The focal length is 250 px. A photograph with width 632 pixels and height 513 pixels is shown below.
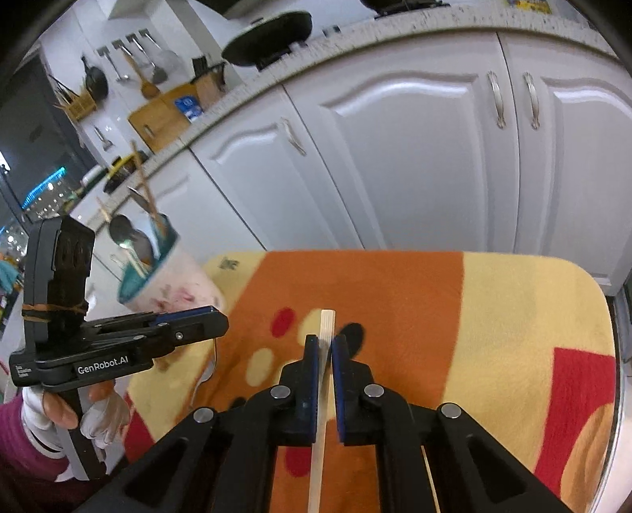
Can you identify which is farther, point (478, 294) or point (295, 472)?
point (478, 294)

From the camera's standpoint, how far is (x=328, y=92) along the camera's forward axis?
1.395 feet

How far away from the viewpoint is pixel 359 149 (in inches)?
20.00

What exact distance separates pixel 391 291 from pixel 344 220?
1.672 feet

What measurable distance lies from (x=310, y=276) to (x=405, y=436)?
0.774 feet

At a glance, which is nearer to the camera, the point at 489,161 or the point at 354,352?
the point at 354,352

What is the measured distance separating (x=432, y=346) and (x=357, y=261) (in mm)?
127

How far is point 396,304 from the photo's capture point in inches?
8.13

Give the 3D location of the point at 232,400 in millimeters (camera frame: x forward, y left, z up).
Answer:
(206, 85, -140)

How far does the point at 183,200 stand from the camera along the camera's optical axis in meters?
0.732

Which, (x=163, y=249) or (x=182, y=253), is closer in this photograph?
(x=163, y=249)

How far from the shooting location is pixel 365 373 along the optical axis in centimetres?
8.6

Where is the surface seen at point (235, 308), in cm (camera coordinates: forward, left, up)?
(30.4, 10.5, -6.6)

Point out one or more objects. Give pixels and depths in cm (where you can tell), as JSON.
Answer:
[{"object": "thin stick", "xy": [429, 477]}, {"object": "cup", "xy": [185, 292], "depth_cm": 25.9}]

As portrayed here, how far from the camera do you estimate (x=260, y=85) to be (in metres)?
0.440

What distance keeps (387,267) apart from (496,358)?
13.8 centimetres

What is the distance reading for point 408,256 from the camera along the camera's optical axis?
0.779 feet

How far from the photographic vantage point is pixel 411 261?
0.762 feet
